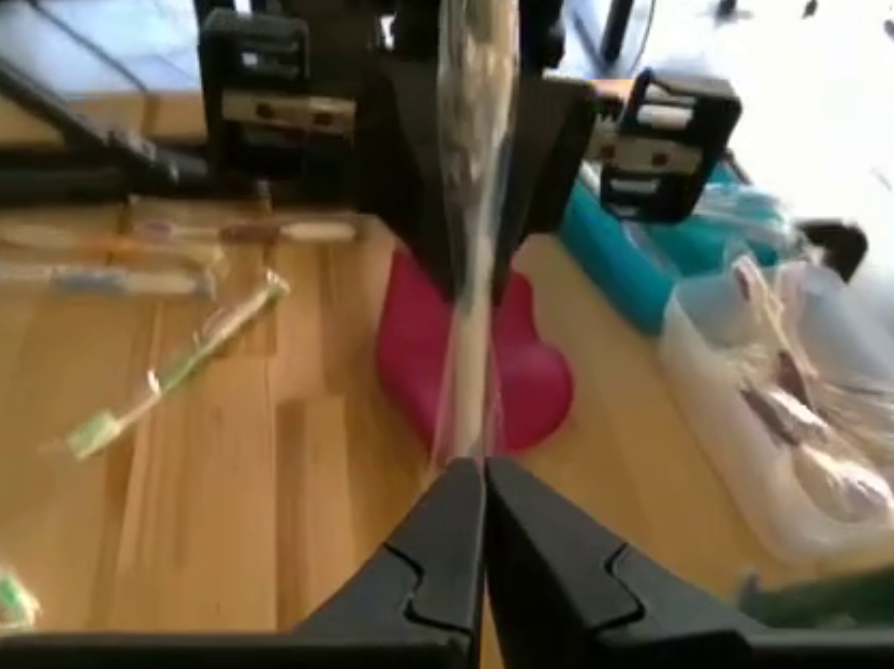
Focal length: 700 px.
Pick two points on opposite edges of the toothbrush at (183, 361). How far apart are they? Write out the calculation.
Actual size: about 18.8 cm
Opposite edges: (71, 453), (282, 282)
Size in pixels = sqrt((282 - 71)^2 + (453 - 282)^2) = 272 px
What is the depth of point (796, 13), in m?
2.88
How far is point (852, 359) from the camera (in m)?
0.44
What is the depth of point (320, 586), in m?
0.38
